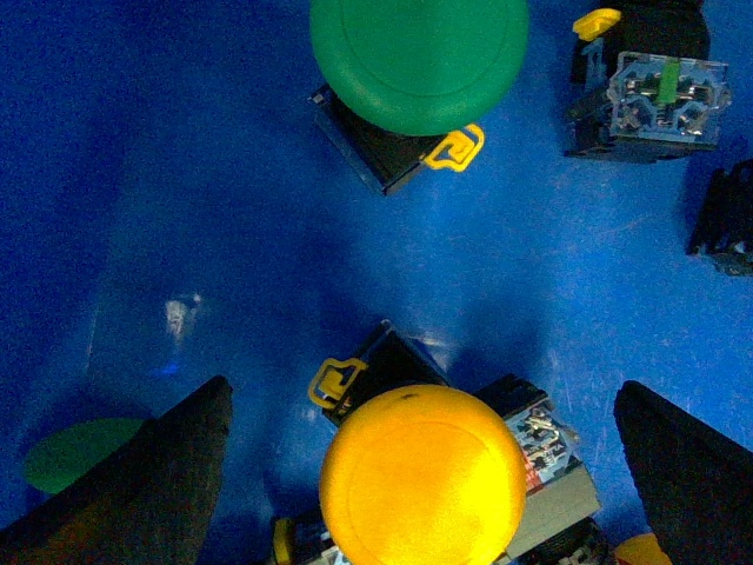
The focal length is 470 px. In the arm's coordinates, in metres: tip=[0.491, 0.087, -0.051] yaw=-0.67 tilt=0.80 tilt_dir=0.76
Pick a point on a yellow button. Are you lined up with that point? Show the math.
Yellow button: pixel (421, 478)
Where the gripper would land if lowered vertically: (417, 388)
Error right in the image ≈ -0.003 m
Error up in the image ≈ -0.017 m
Image right, in the arm's axes = (cos(yaw), sin(yaw)) = (cos(-0.67), sin(-0.67)) = (0.784, -0.621)
Image up, in the arm's axes = (-sin(yaw), cos(yaw)) = (0.621, 0.784)
Move = error right * image right + error up * image up = -0.003 * (0.784, -0.621) + (-0.017) * (0.621, 0.784) = (-0.013, -0.011) m
Target = tip + move = (0.491, 0.087) + (-0.013, -0.011) = (0.478, 0.076) m
Distance to move = sqrt((-0.013)^2 + (-0.011)^2) = 0.017 m
Lined up (within 0.02 m)? 0.017 < 0.02, so yes
